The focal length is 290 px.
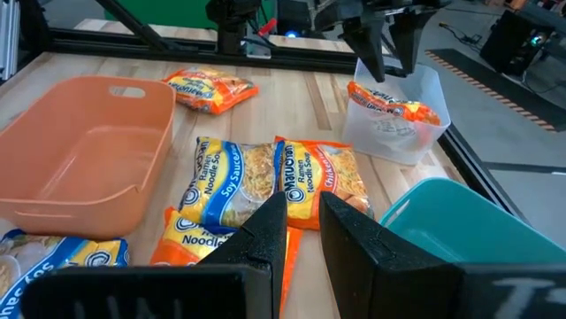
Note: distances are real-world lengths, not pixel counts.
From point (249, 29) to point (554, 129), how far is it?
267.1 cm

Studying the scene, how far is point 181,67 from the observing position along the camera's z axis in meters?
0.569

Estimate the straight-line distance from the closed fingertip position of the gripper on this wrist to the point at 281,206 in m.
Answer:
0.021

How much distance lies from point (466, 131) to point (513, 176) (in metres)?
0.437

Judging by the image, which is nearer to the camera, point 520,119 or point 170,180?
point 170,180

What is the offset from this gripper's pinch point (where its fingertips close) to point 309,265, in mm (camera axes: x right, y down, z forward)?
(19, 95, 190)

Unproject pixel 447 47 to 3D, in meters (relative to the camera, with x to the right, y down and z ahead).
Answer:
(1.879, -1.233, 3.217)

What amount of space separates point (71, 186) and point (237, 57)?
0.388 metres

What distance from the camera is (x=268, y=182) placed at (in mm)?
340

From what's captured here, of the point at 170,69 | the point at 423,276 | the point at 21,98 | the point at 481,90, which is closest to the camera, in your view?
the point at 423,276

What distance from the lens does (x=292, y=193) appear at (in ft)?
1.084

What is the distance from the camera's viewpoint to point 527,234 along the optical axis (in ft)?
0.887

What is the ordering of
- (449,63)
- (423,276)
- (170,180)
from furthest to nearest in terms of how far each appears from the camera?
(449,63), (170,180), (423,276)

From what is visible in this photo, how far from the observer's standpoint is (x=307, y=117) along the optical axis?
496 millimetres

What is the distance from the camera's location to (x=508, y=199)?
0.384 metres

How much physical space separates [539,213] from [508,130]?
79.7 centimetres

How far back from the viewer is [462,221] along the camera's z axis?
1.011 feet

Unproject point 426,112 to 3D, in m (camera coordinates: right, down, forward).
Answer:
(0.192, -0.058, 0.377)

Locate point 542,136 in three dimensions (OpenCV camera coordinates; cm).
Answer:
(193.1, -15.1, 209.5)

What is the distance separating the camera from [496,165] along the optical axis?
1790 mm

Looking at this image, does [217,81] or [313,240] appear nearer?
[313,240]

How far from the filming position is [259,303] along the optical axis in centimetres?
4.8

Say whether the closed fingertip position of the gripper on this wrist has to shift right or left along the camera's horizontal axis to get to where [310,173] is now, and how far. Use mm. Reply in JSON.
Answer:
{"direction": "right", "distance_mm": 26}

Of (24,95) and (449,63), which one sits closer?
(24,95)

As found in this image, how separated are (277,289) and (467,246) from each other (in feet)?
1.055

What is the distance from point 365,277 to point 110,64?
629 millimetres

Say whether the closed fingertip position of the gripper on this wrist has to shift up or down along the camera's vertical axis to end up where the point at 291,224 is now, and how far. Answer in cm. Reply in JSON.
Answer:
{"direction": "down", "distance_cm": 5.7}
